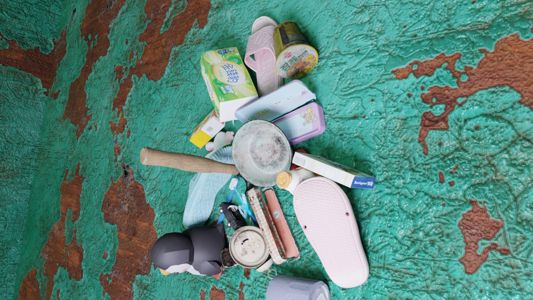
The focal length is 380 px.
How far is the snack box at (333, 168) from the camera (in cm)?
75.5
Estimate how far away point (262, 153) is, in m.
0.860
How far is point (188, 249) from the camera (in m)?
0.895
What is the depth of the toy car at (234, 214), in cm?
97.2
